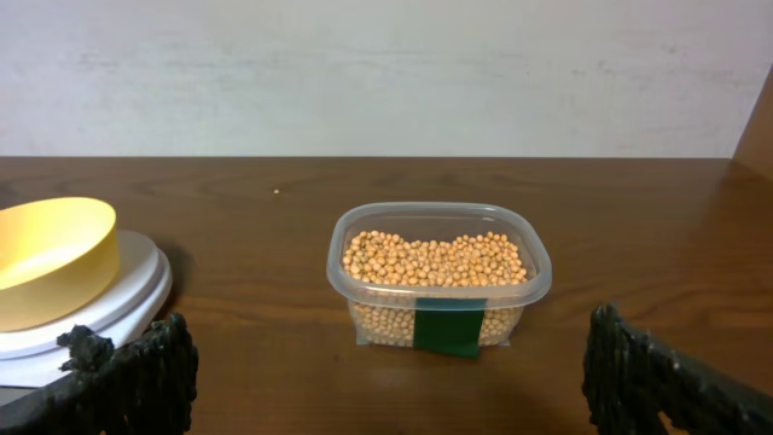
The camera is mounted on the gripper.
Q1. Robot, how far are your fingertips from the green label @ (447, 329)? Answer in a sentence.
A1. The green label @ (447, 329) sits 8 inches from the gripper's fingertips.

Q2. How far apart are the fingertips and the pale yellow bowl @ (50, 251)? Reply in plain English.
A2. Distance from the fingertips to the pale yellow bowl @ (50, 251): 14 inches.

Q3. Report the distance the white scale @ (121, 296) lies ahead of the fingertips along the gripper's heading. Answer in a sentence.
A3. In the gripper's forward direction, the gap from the tips to the white scale @ (121, 296) measures 6 inches.

Q4. The white scale @ (121, 296) sits on which side of the fingers, left or right? Answer in a sentence.
A4. Horizontally, the white scale @ (121, 296) is offset from the gripper to the left.

